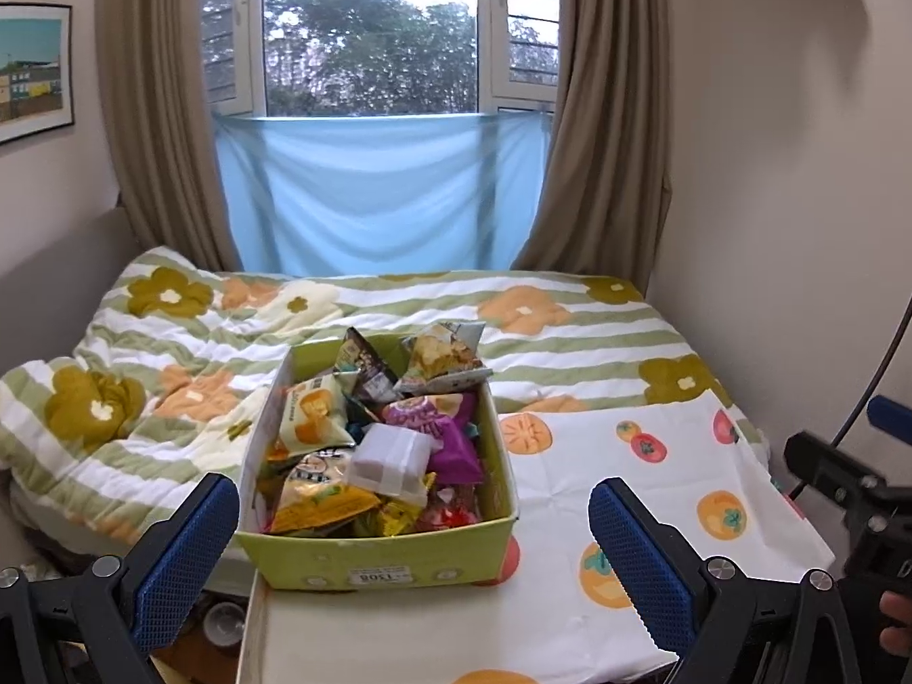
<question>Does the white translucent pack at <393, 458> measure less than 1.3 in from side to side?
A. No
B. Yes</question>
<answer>A. No</answer>
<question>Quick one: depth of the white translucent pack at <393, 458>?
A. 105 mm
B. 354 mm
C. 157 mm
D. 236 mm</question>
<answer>B. 354 mm</answer>
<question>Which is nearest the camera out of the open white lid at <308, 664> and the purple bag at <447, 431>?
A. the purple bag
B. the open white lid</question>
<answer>B. the open white lid</answer>
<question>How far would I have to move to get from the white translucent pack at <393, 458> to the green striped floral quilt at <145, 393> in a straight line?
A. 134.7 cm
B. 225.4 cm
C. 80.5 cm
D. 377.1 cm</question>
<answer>C. 80.5 cm</answer>
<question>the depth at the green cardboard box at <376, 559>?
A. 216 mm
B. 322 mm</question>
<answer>B. 322 mm</answer>
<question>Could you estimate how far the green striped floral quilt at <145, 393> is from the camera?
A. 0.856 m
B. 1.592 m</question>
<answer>A. 0.856 m</answer>
